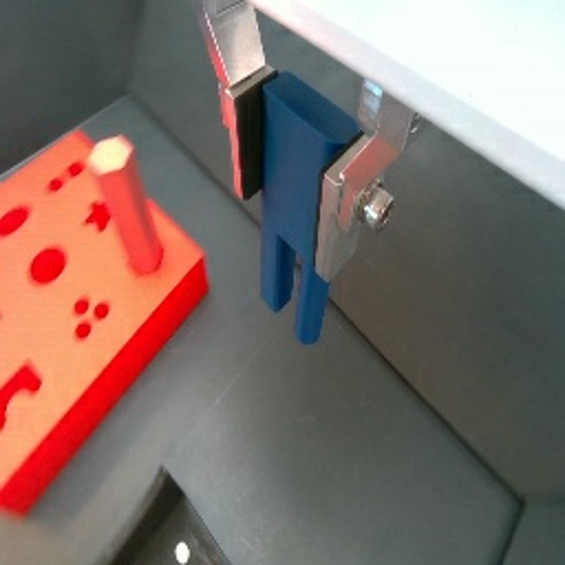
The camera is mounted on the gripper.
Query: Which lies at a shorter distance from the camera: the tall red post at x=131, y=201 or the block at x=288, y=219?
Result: block
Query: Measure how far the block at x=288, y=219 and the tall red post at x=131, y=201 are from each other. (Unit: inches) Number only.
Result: 7.4
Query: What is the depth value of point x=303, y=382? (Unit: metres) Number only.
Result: 0.350
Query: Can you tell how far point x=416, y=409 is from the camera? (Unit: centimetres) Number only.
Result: 34.1
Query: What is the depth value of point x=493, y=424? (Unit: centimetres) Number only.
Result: 30.8
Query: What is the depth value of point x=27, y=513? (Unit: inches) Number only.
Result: 11.5
